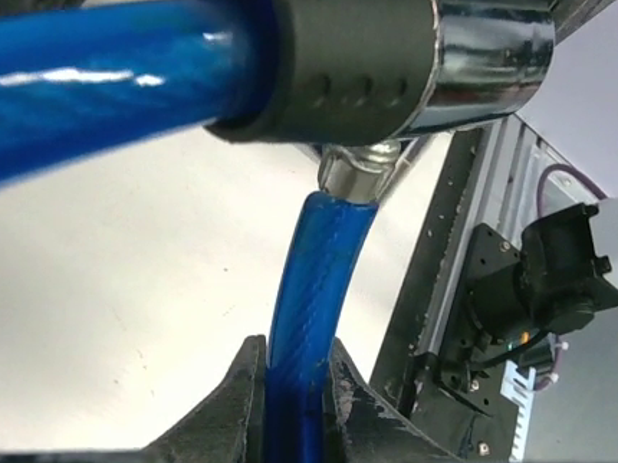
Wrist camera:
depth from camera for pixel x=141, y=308 Roughly 14.9 in.
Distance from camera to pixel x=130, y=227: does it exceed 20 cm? Yes.
